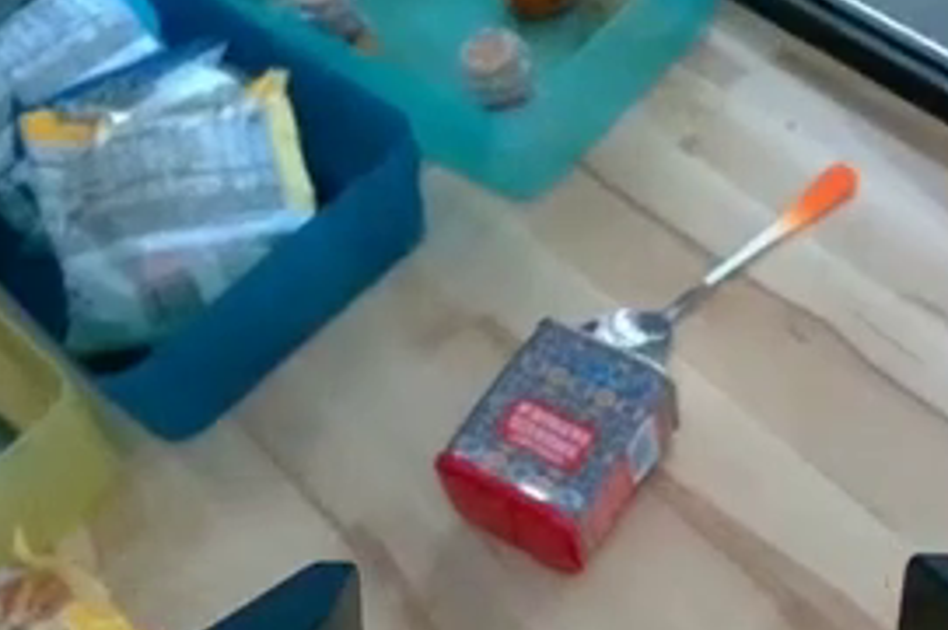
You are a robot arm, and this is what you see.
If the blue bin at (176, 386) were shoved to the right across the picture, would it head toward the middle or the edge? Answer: The middle
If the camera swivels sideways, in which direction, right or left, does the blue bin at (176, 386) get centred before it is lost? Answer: Left
